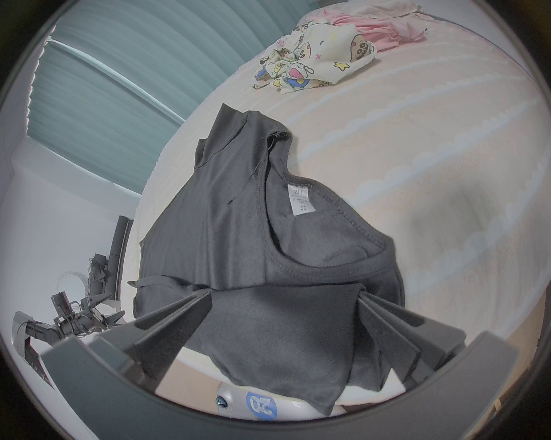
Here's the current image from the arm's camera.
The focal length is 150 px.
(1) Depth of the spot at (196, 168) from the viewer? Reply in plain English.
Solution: Along the camera's viewing axis, the spot at (196, 168) is 30.5 cm out.
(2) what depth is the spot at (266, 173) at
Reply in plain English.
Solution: In this image, the depth of the spot at (266, 173) is roughly 17.5 cm.
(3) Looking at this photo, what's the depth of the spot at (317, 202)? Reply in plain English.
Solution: The distance between the lens and the spot at (317, 202) is 12.7 cm.
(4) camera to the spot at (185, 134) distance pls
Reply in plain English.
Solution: The range from the camera to the spot at (185, 134) is 65.4 cm.
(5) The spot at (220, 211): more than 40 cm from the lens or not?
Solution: No.
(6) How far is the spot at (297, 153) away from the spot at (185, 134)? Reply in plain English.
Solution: As the crow flies, the spot at (297, 153) to the spot at (185, 134) is 80.3 cm.
